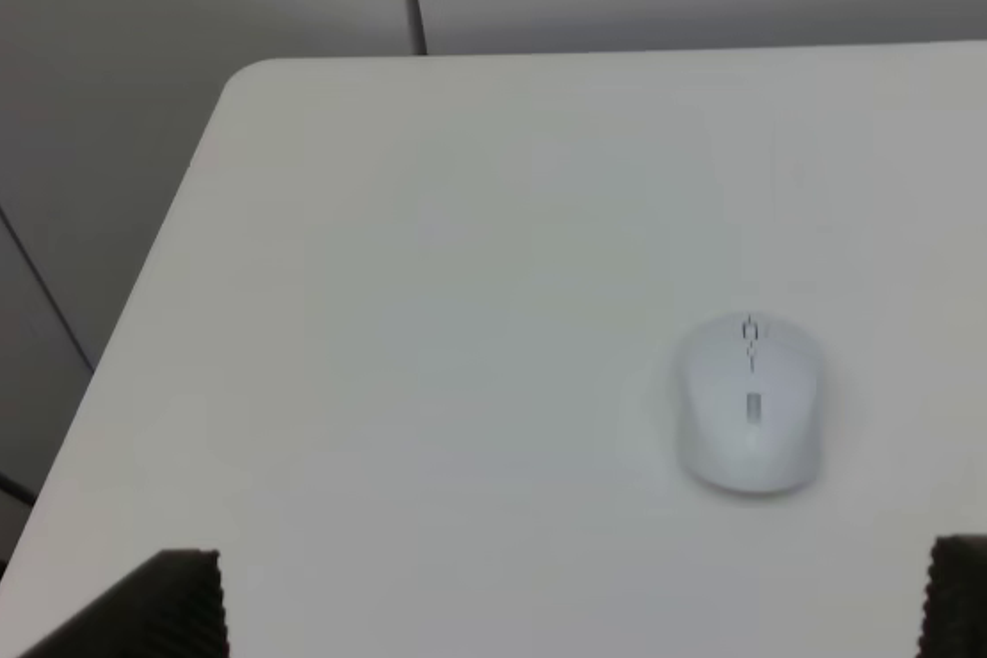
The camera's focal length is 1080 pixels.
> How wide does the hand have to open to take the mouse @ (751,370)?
6 cm
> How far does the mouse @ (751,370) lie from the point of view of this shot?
46 cm
